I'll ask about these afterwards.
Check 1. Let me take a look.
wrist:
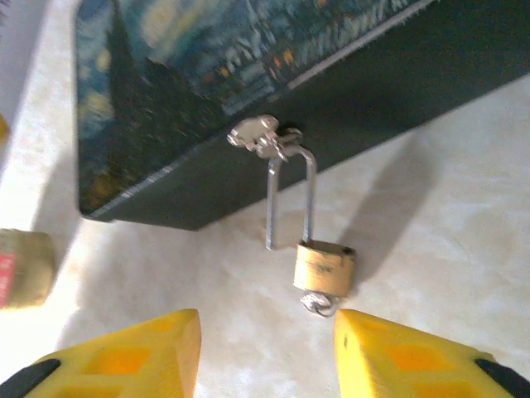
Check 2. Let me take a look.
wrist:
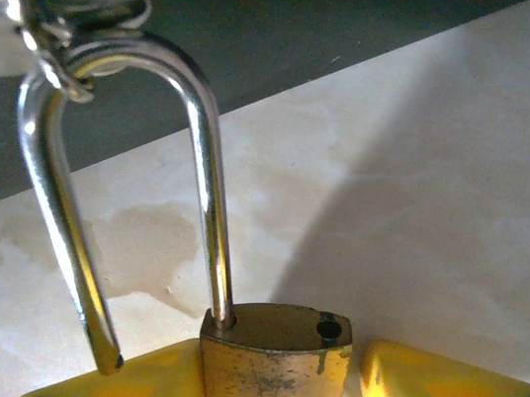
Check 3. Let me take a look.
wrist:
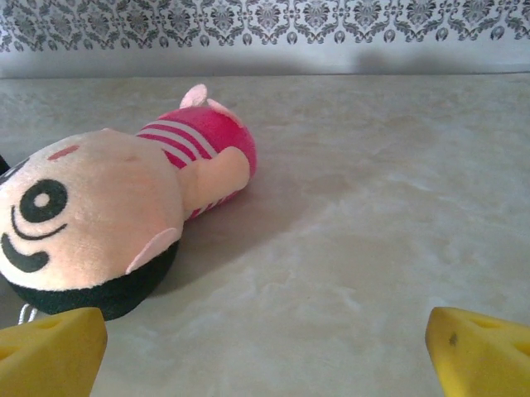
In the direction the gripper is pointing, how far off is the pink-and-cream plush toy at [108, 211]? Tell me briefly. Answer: Close to 61 mm.
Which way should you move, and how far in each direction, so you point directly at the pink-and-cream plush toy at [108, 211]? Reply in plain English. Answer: Needs 71 mm left and 5 mm up to point at the pink-and-cream plush toy at [108, 211].
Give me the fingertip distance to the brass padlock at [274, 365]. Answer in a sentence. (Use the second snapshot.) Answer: Distance is 18 mm.
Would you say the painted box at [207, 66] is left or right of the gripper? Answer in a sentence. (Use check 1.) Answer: I'm going with left.
